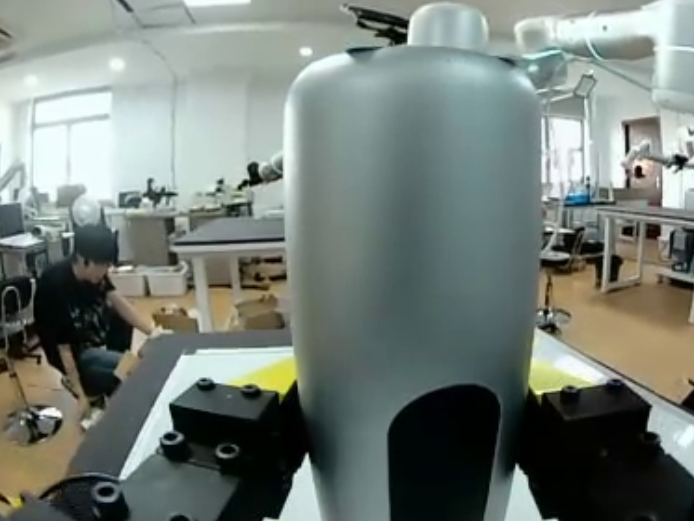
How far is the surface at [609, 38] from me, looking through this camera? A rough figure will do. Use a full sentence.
From the viewpoint of this photo, the surface at [609, 38] is 0.5 m away.
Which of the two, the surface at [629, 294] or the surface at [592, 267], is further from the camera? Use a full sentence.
Of the surface at [629, 294] and the surface at [592, 267], the one with the larger depth is the surface at [592, 267].
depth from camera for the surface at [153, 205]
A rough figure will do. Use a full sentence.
The distance between the camera and the surface at [153, 205] comes out to 4.1 m.
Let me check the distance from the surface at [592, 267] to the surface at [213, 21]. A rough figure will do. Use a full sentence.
The segment joining the surface at [592, 267] and the surface at [213, 21] has a length of 4.8 m.
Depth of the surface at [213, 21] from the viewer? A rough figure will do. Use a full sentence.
In camera coordinates, the surface at [213, 21] has a depth of 3.2 m.
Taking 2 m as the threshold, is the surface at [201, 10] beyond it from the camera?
Yes
